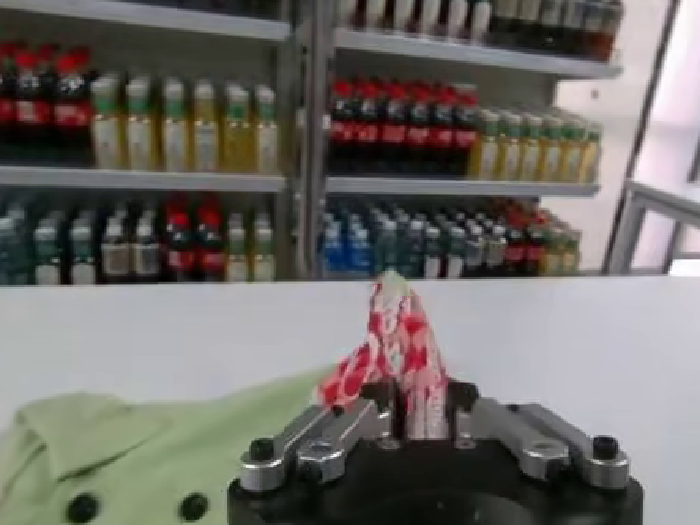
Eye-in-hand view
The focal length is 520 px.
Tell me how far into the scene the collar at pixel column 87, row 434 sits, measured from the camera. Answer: The scene depth at the collar at pixel column 87, row 434 is 0.32m.
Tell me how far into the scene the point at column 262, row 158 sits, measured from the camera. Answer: The scene depth at the point at column 262, row 158 is 1.31m.
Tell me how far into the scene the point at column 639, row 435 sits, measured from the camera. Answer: The scene depth at the point at column 639, row 435 is 0.37m.
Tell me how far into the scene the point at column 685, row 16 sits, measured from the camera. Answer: The scene depth at the point at column 685, row 16 is 2.09m.
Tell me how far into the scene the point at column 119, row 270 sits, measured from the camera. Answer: The scene depth at the point at column 119, row 270 is 1.30m.
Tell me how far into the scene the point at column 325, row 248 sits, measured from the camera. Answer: The scene depth at the point at column 325, row 248 is 1.41m.
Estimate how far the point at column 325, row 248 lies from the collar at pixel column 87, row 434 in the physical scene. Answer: The actual distance between the collar at pixel column 87, row 434 and the point at column 325, row 248 is close to 1.10m.
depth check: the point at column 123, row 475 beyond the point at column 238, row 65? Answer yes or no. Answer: no
